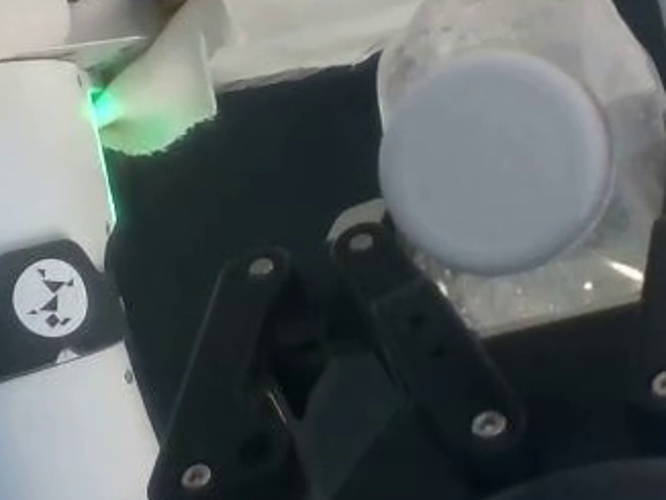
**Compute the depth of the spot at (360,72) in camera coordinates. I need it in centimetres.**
114.0 cm.

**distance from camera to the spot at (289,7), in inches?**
28.1 in.

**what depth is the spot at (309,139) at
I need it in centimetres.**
113.2 cm.

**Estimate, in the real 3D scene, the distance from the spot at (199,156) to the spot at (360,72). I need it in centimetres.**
16.7 cm.

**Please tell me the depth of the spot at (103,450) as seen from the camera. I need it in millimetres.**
592 mm.

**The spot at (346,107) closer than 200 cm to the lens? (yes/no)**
Yes.

